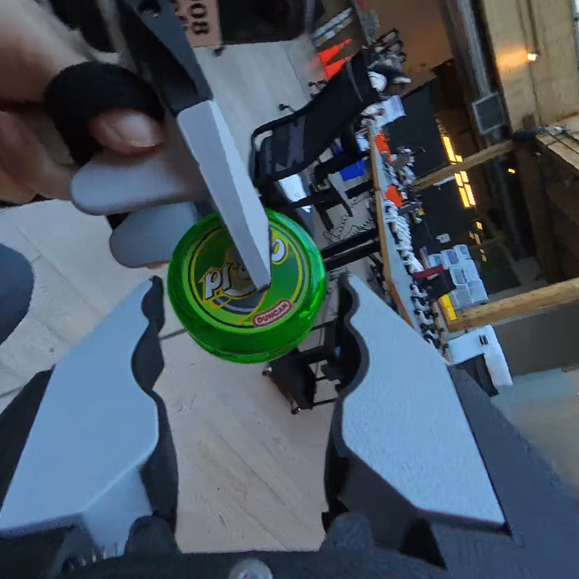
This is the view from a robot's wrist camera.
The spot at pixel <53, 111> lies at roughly 14 cm from the camera.
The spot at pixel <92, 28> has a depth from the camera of 18 cm.
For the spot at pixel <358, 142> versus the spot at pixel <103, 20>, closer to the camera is the spot at pixel <103, 20>.
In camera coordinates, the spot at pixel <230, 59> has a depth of 337 cm.
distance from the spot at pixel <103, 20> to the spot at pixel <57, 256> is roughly 119 cm
